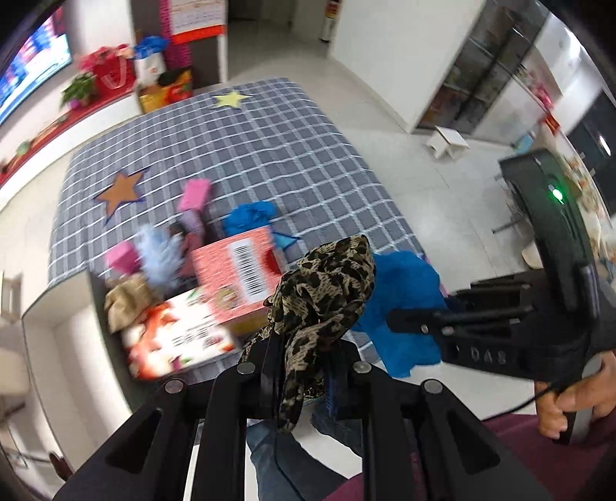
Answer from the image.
Query: Is the red box at 238,274 located more distant from the camera compared to the surface at 207,337?
Result: No
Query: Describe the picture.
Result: Black grippers hold a leopard-print cloth above a checked table covered with boxes, crumpled cloths and an open white box, in a room with a pale tiled floor.
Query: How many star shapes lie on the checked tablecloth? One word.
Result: Two
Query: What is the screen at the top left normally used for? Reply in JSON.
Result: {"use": "watching video"}
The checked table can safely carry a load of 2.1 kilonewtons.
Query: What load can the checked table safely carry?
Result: The checked table can safely carry 2.1 kilonewtons.
Query: Please estimate how far the surface at 493,245 lies from the red box at 238,274.
Result: Approximately 171 cm.
Query: Depth estimate for the surface at 493,245, please.
Result: About 123 cm from the camera.
Query: Please tell me the depth of the surface at 455,353 as seen from the camera.
Result: The depth is 10 cm.
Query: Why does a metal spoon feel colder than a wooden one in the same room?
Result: Metal conducts heat away from your hand faster than wood does.
